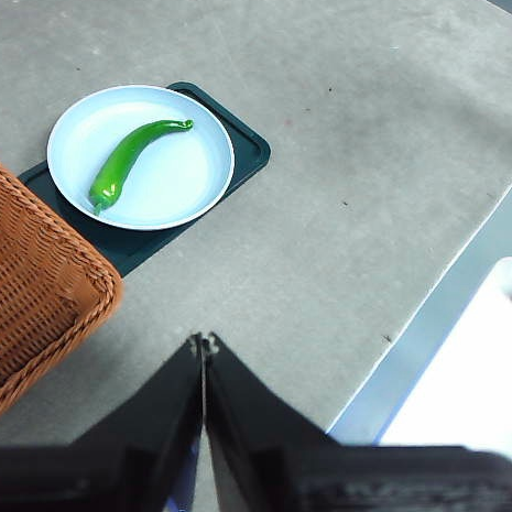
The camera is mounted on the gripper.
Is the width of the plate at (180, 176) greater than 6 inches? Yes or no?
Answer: yes
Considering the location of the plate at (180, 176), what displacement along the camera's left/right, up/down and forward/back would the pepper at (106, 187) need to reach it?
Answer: right: 3 inches, up: 1 inch, forward: 2 inches
